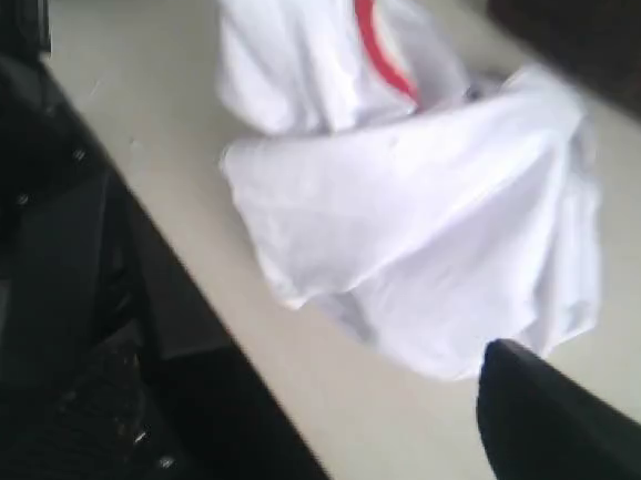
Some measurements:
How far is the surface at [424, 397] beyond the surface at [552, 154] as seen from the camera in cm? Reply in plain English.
How much farther the surface at [424, 397] is than the surface at [552, 154] from the camera: 7.6 cm.
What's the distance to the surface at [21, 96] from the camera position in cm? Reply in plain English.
Measured from the camera, the surface at [21, 96] is 44.0 cm away.
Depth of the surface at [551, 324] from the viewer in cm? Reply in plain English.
From the viewpoint of this photo, the surface at [551, 324] is 38.3 cm away.
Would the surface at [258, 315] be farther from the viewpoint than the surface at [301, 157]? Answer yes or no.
Yes
